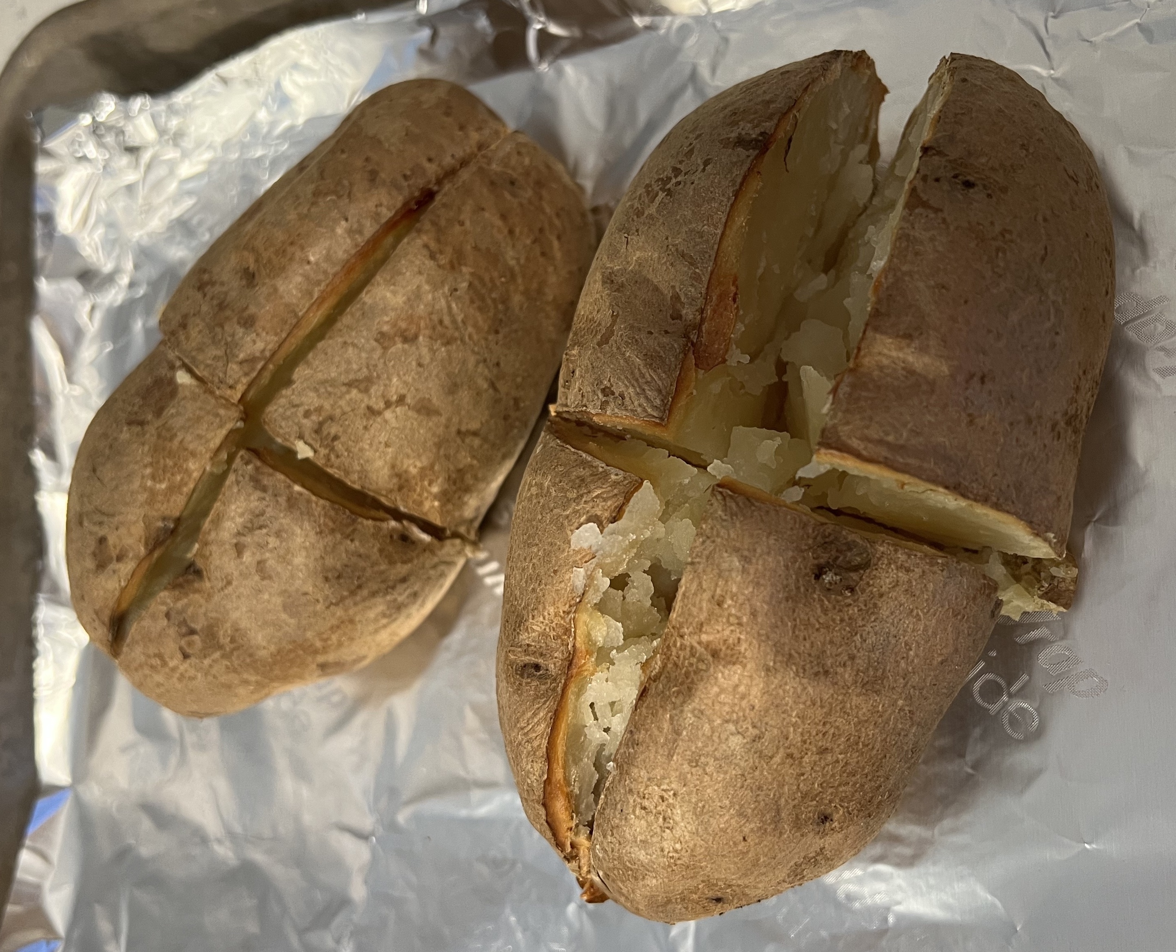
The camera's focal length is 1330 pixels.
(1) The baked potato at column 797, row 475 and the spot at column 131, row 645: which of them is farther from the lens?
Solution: The spot at column 131, row 645
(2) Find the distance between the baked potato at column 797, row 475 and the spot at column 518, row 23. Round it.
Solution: Approx. 14 cm
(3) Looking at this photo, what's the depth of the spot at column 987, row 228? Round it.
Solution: Approx. 19 cm
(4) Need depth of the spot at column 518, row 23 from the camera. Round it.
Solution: Approx. 28 cm
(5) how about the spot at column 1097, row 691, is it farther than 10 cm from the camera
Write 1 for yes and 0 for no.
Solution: 1
